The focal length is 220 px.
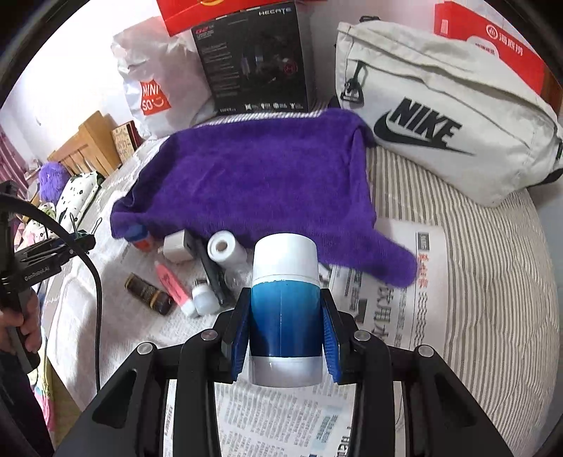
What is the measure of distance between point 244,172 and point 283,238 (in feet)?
0.686

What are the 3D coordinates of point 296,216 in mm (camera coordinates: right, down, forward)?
(11, -25, 230)

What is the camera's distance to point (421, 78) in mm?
173

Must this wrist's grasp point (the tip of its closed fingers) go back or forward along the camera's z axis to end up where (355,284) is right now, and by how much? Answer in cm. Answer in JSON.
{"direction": "forward", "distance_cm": 5.5}

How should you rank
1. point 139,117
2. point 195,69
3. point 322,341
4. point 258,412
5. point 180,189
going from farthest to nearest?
point 139,117
point 195,69
point 180,189
point 258,412
point 322,341

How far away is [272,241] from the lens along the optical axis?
4.17 inches

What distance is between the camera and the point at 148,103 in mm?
321

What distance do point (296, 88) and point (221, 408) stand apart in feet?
1.549

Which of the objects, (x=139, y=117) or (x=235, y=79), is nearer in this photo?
(x=235, y=79)

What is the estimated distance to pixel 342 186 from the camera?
9.58 inches

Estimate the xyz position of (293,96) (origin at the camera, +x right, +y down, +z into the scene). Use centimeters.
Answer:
(1.3, -27.4, 34.9)

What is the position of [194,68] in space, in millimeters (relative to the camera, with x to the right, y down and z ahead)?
(-192, -357, 315)

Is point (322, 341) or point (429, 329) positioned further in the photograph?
point (429, 329)

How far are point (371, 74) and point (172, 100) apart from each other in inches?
14.68

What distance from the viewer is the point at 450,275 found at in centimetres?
16.9

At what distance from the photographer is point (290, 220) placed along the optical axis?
0.228m

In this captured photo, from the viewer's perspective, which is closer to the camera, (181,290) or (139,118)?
(181,290)

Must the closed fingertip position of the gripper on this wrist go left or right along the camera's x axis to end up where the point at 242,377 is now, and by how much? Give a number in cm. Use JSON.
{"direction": "left", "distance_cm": 3.7}

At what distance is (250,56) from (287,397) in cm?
48.8

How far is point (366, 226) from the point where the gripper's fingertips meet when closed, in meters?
0.088

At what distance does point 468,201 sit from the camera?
0.712ft

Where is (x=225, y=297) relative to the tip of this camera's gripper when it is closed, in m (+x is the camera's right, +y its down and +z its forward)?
(-0.054, 0.014, 0.048)

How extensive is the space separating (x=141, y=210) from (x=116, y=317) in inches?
6.54

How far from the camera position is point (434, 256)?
175 mm

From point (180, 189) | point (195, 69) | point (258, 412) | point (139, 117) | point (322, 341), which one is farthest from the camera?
point (139, 117)

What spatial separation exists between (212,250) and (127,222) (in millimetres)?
162

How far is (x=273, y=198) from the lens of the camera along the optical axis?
24.9 centimetres
